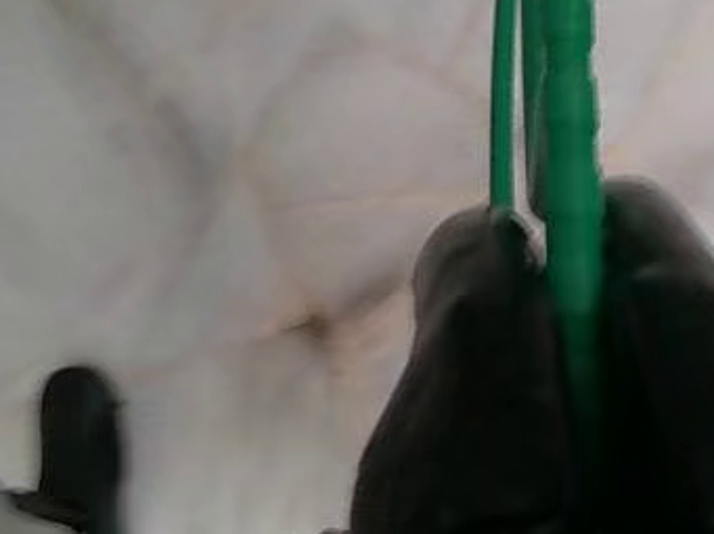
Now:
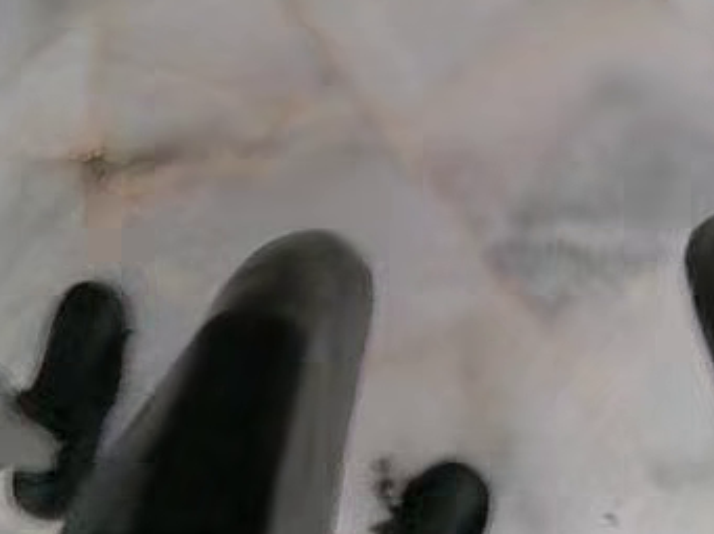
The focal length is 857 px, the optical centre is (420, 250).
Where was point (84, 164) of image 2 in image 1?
[300, 329]
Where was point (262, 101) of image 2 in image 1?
[462, 189]
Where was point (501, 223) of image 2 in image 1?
out of view
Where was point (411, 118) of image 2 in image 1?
[625, 142]
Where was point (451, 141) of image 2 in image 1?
[677, 149]
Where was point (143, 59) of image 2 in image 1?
[318, 197]
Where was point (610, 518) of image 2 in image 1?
out of view
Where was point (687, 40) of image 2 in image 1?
out of view
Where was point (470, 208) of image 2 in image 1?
out of view
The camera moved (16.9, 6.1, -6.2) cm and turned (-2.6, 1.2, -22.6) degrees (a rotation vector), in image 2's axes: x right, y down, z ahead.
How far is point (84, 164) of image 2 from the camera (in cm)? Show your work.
Match in image 1: (300, 329)
Lens distortion: small
With the camera's turn undone = (300, 329) rotated by (2.6, -1.2, 22.6) degrees = (269, 235)
Parallax in x = 269 - 84 = 185 px
Pixels from centre = 269 - 420 = -151 px
Depth = (focal length * move right - pixels from centre * move ahead) / parallax = (857 * 16.9 - (-151) * (-6.2)) / 185 = (14483.3 - 936.2) / 185 = 13547.1 / 185 = 73.2 cm
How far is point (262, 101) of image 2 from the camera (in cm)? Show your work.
Match in image 1: (462, 189)
Lens distortion: small
With the camera's turn undone = (462, 189) rotated by (2.6, -1.2, 22.6) degrees = (472, 168)
Parallax in x = 472 - 262 = 210 px
Pixels from centre = 472 - 420 = 52 px
Depth = (focal length * move right - pixels from centre * move ahead) / parallax = (857 * 16.9 - 52 * (-6.2)) / 210 = (14483.3 - (-322.4)) / 210 = 14805.7 / 210 = 70.5 cm
